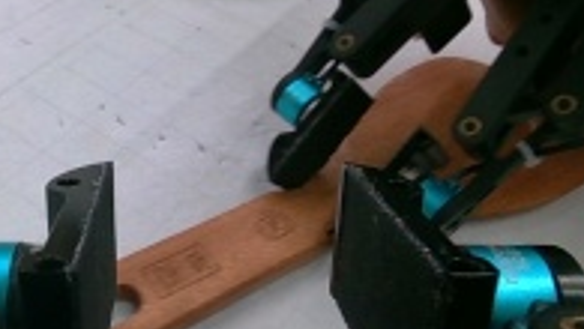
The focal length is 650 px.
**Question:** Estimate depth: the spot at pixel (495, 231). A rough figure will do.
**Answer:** 24 cm.

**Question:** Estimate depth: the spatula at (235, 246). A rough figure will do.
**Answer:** 19 cm.

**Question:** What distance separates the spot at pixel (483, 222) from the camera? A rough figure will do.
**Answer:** 24 cm.

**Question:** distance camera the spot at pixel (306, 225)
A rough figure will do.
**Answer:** 20 cm.

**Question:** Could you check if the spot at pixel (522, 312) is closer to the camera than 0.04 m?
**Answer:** No.

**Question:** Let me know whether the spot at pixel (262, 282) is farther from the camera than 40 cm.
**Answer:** No.

